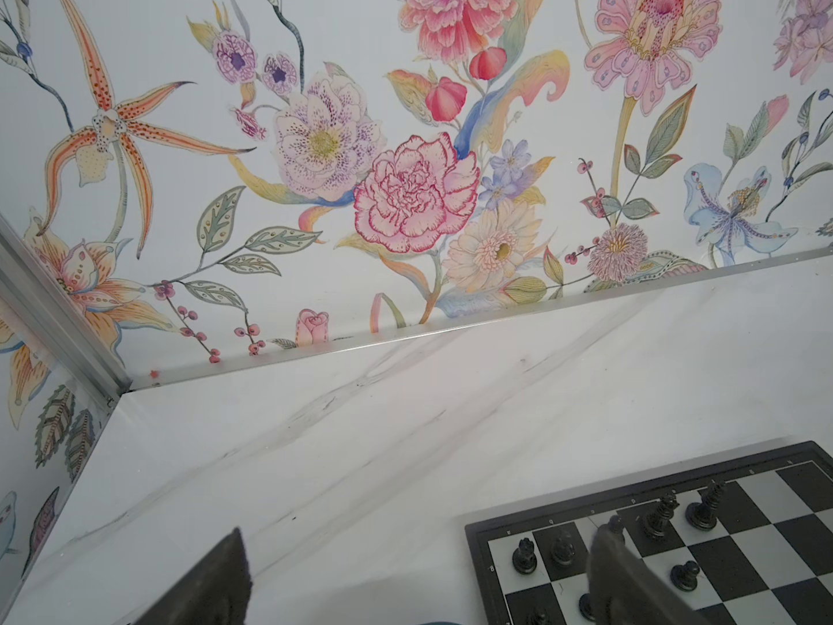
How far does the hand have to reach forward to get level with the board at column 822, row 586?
4.0 in.
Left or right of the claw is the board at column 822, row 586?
Right.
